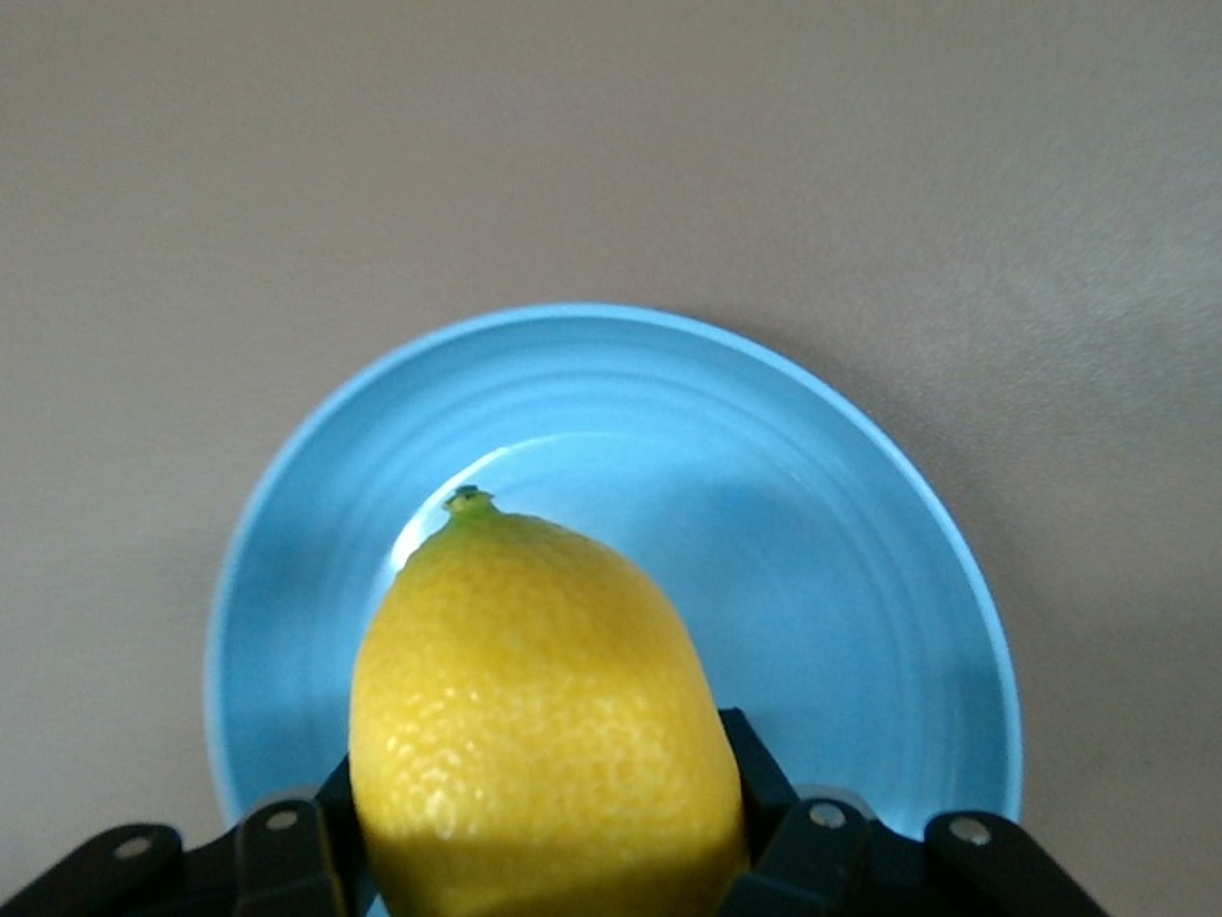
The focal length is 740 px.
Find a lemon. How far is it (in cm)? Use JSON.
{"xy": [547, 709], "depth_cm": 11.7}
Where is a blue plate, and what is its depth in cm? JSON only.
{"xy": [858, 572], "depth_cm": 17.1}
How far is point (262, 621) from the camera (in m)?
0.200
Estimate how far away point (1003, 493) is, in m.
0.175
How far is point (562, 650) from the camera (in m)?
0.123
